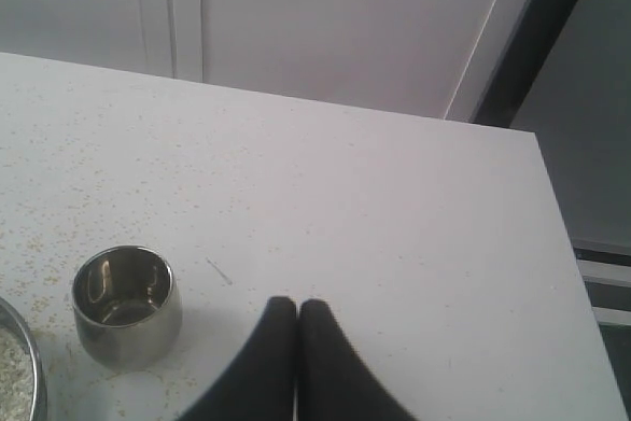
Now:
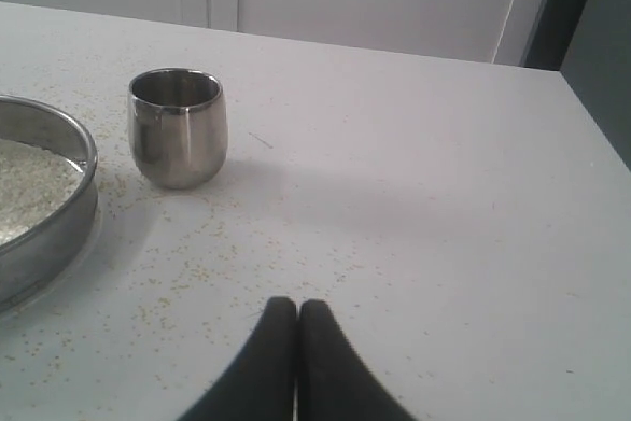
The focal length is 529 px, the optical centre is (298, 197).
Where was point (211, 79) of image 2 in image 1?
[161, 259]
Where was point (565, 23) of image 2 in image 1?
[550, 32]
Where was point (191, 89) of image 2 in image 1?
[140, 262]
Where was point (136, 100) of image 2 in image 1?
[79, 313]
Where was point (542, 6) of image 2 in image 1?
[527, 11]
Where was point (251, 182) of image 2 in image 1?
[208, 343]
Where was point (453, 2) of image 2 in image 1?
[434, 2]
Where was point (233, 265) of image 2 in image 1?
out of view
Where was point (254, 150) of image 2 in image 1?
[212, 289]
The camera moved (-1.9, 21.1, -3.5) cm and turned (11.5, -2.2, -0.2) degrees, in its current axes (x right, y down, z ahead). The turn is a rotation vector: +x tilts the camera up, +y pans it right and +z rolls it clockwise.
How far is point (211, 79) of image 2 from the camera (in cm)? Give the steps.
In image 1: (161, 259)
Lens distortion: small
Without the rotation = (161, 259) rotated by (-11.5, 2.2, 0.2) degrees = (176, 369)
Shift in y = 369 - 79 = 290 px
Pixels from centre = 369 - 197 = 172 px
Depth = (focal length × move down - pixels from centre × move ahead) / shift = (529 × 21.1 - 172 × (-3.5)) / 290 = (11161.9 - (-602)) / 290 = 11763.9 / 290 = 40.6 cm
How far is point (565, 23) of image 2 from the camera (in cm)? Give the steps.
In image 1: (550, 32)
Lens distortion: small
Without the rotation = (550, 32) rotated by (-11.5, 2.2, 0.2) degrees = (565, 142)
Shift in y = 142 - 23 = 119 px
Pixels from centre = 142 - 197 = -55 px
Depth = (focal length × move down - pixels from centre × move ahead) / shift = (529 × 21.1 - (-55) × (-3.5)) / 119 = (11161.9 - 192.5) / 119 = 10969.4 / 119 = 92.2 cm
